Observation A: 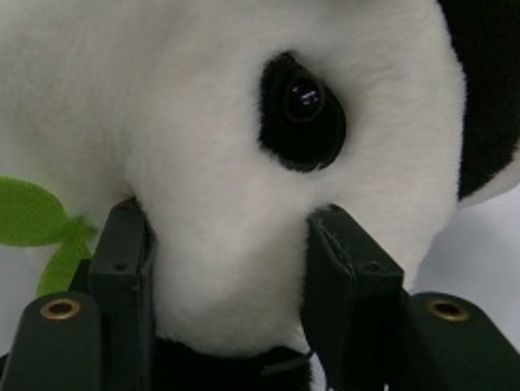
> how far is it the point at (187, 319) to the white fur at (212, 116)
Approximately 4.4 cm.
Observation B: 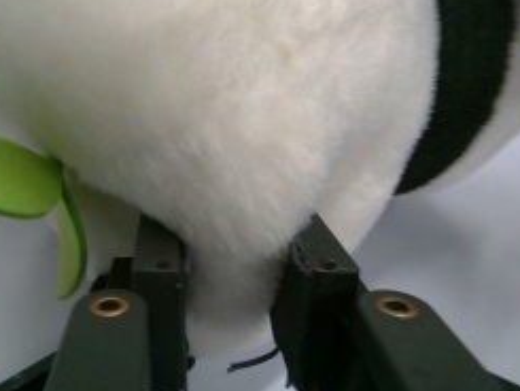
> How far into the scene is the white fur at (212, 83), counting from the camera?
Approximately 9.4 cm.
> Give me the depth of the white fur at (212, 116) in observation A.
Approximately 10.2 cm.
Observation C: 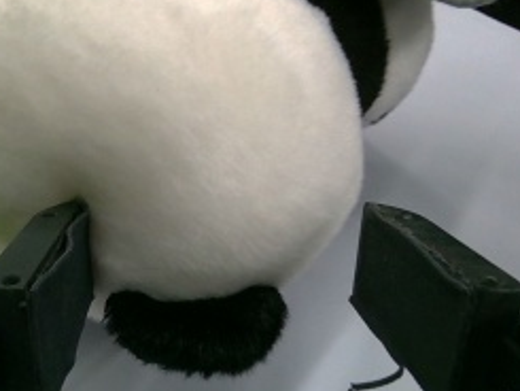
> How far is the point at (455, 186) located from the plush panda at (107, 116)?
Approximately 22.6 cm.
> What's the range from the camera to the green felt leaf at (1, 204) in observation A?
Approximately 9.5 cm.
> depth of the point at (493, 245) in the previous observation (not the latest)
Approximately 25.9 cm.
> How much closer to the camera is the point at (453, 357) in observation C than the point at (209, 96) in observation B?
2.5 cm.
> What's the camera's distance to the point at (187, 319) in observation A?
Approximately 9.0 cm.
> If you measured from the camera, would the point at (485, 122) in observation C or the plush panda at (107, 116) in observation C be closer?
The plush panda at (107, 116) in observation C.
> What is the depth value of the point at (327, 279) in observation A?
Approximately 8.3 cm.
